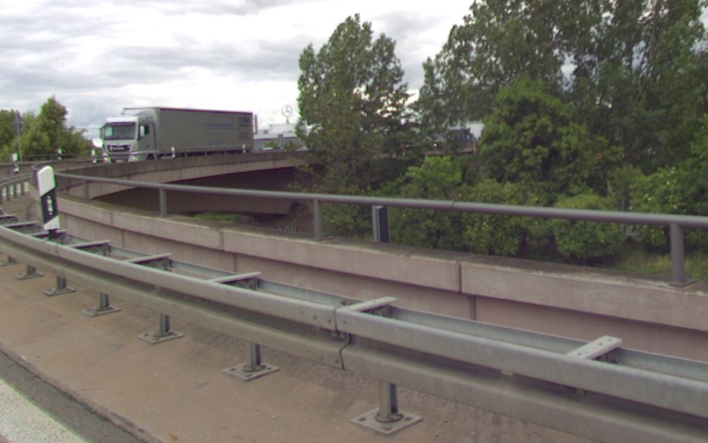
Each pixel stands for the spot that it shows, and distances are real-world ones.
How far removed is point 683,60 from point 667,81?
1773mm

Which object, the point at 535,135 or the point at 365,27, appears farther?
the point at 365,27

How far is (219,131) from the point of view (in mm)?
58681

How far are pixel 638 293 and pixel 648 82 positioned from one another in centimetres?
2195

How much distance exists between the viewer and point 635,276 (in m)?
42.3

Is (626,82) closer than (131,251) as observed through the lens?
No

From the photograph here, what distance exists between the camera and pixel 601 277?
44509mm

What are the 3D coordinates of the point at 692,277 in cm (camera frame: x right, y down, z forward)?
(1866, 301, 4183)

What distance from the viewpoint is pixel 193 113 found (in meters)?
55.2

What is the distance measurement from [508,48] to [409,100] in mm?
14715

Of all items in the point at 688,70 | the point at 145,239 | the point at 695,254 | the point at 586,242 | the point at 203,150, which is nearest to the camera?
the point at 145,239

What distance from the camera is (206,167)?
48.2 meters

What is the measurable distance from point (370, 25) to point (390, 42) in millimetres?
2278

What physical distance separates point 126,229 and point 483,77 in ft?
178

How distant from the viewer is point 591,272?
45.2m

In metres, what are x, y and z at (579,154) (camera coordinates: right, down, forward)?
(14.33, -4.09, 48.34)

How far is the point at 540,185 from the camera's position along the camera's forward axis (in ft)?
158

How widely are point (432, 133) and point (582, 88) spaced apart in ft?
48.2

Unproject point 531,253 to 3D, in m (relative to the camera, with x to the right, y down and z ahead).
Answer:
(11.64, 2.07, 50.37)

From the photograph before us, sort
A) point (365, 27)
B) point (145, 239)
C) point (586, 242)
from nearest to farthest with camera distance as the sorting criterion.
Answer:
point (145, 239) < point (586, 242) < point (365, 27)

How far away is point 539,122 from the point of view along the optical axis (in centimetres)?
4837

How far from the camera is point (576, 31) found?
55.8m

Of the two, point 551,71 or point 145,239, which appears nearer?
point 145,239
